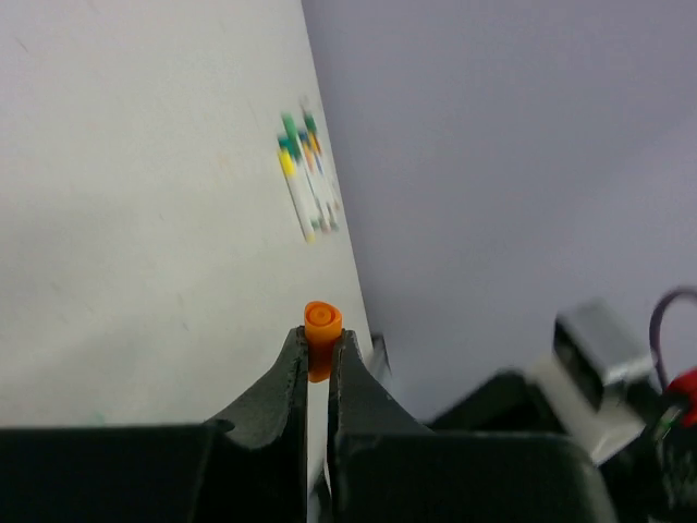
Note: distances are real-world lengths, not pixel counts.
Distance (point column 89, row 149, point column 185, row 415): 7.8 in
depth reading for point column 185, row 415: 12.5 in
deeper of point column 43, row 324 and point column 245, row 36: point column 245, row 36
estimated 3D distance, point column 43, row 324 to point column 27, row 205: 2.5 in
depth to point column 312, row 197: 23.7 in
